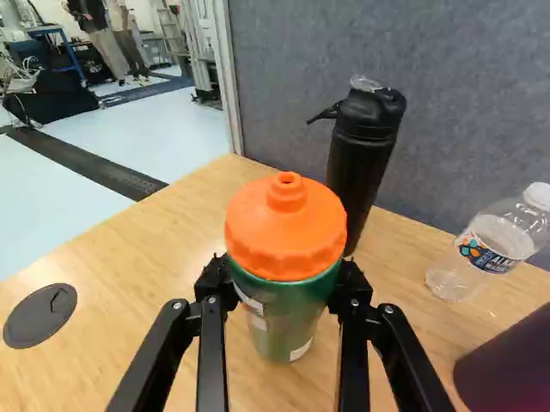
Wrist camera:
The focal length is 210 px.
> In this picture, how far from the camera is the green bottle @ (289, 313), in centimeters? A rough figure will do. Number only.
12
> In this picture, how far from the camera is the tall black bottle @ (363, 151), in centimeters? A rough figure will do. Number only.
22
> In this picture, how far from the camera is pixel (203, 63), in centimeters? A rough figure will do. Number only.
254
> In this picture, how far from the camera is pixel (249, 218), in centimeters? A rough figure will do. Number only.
10
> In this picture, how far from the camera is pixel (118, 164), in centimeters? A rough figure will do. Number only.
191
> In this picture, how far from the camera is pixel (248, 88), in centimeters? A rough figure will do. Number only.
49
